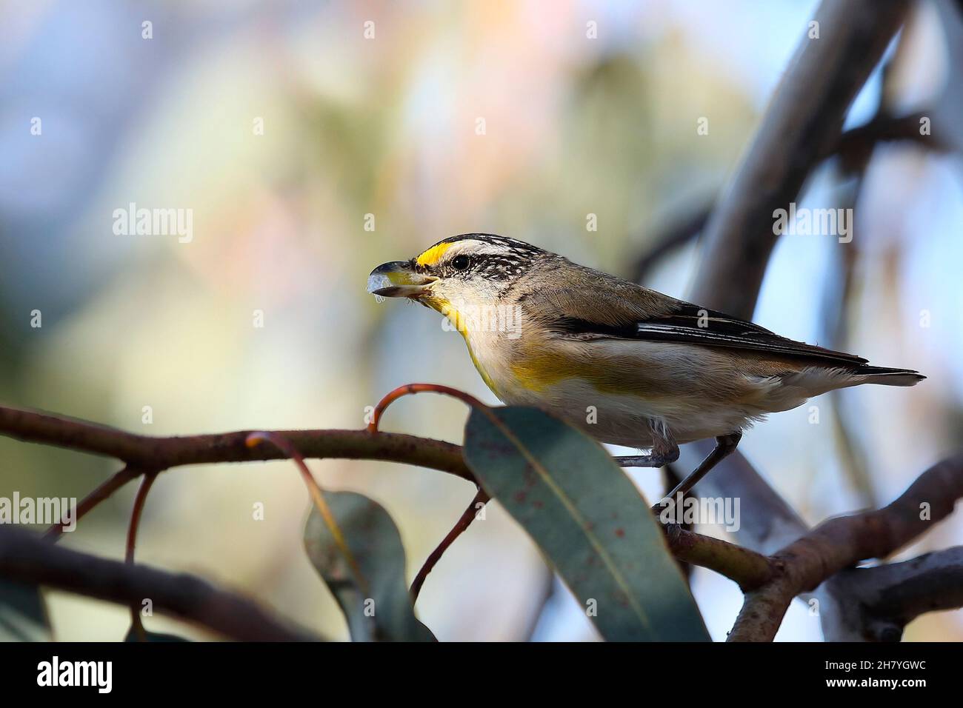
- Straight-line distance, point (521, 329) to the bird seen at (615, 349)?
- 2 cm
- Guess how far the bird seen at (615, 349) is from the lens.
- 24 cm
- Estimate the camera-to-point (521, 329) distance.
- 25 cm
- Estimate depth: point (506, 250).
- 28 cm
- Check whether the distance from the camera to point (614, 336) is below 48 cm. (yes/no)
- Yes
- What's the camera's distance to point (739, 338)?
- 25 cm
